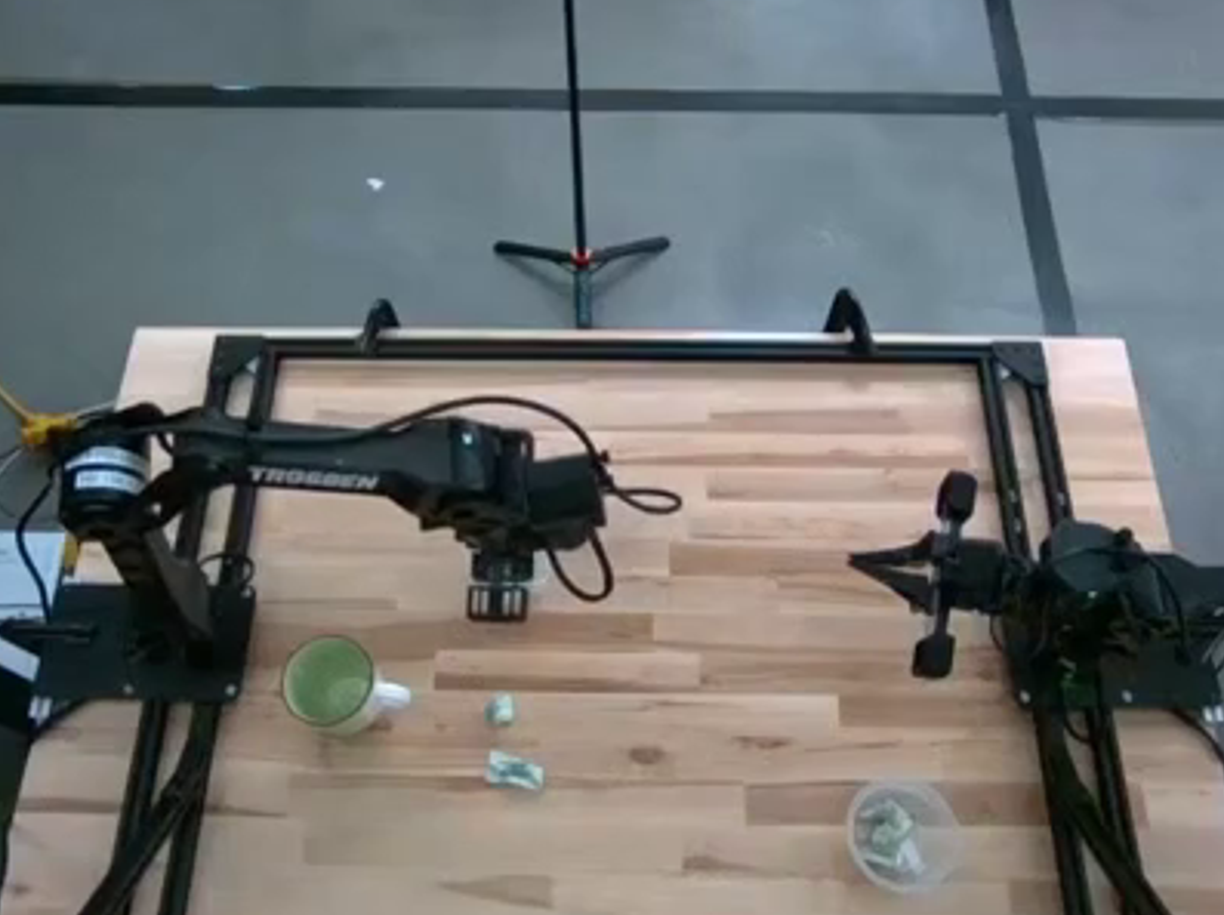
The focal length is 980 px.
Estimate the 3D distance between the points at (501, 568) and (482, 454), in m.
0.187
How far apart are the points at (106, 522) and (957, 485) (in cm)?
69.8
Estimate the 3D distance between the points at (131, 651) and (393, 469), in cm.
40.9
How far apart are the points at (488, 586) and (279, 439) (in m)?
0.270
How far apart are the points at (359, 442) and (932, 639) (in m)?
0.517
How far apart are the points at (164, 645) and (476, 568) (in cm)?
29.5
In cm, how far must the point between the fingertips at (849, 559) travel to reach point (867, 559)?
1.8
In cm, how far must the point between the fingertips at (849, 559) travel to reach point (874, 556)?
2.4
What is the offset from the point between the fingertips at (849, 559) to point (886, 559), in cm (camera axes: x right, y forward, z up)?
3.0, -1.7, 0.1
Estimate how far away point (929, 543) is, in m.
0.885
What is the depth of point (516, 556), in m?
0.920
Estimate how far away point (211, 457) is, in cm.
66.7
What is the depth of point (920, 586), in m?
0.880
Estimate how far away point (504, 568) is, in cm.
91.9
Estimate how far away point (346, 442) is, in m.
0.718
